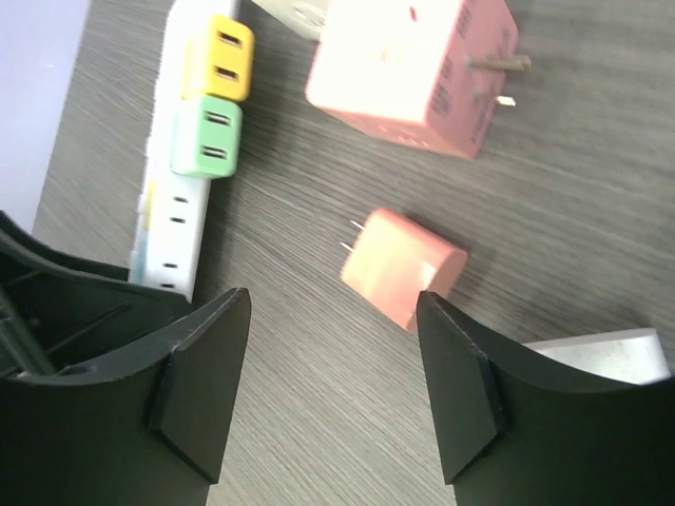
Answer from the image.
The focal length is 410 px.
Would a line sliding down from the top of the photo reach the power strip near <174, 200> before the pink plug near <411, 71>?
No
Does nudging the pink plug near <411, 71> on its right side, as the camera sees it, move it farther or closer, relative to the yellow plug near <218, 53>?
Closer
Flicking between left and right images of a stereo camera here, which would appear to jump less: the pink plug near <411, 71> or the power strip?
The power strip
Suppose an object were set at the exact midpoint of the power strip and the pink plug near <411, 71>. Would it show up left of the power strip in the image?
No
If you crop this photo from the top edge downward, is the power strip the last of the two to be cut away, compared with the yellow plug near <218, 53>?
Yes
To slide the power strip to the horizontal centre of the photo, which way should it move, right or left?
Right
